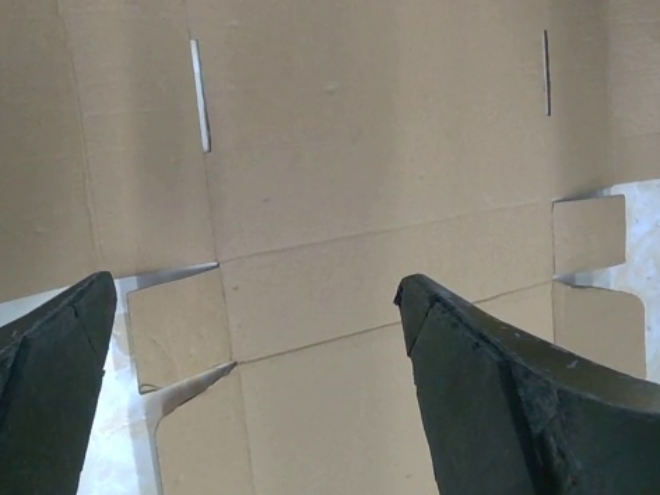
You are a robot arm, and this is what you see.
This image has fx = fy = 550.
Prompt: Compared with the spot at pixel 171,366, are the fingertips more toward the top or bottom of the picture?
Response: The fingertips are closer to the top edge than the spot at pixel 171,366.

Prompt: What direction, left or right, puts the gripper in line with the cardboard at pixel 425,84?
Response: Looks like right.

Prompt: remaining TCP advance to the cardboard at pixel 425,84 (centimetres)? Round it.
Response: 21 cm along the approach axis.

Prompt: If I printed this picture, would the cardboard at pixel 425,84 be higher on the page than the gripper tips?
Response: Yes.

